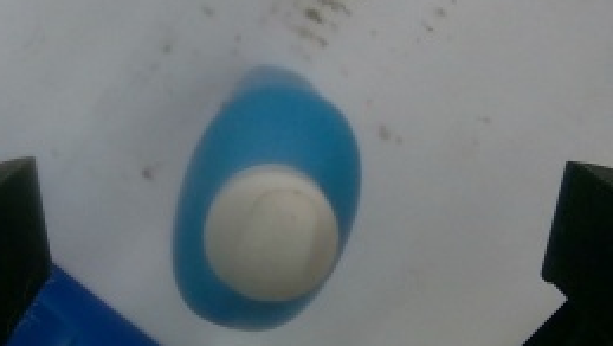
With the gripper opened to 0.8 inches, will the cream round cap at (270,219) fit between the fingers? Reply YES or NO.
NO

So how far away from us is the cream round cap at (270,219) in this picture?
4.7 inches from the camera.

